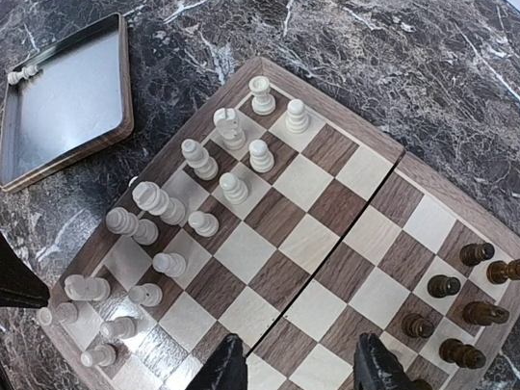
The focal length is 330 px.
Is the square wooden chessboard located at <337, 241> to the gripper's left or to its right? right
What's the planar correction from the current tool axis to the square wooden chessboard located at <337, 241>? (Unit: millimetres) right by 24 / down by 38
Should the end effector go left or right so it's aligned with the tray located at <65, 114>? left
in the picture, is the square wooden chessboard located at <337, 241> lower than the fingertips no
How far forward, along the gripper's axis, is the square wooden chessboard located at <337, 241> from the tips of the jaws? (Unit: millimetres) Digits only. 112
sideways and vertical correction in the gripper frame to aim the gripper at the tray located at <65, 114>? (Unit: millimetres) left by 241 / up by 31
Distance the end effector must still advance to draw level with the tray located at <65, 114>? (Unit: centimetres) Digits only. 22
